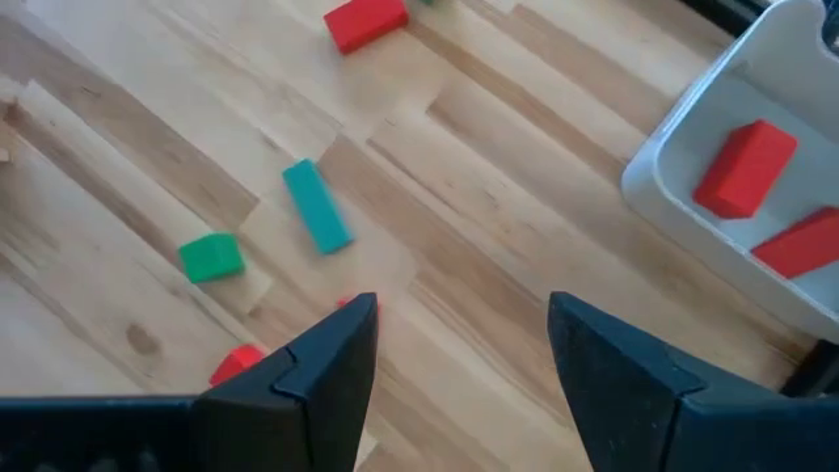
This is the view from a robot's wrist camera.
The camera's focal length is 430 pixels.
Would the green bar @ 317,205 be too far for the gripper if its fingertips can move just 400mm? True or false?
false
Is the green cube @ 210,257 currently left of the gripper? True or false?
true
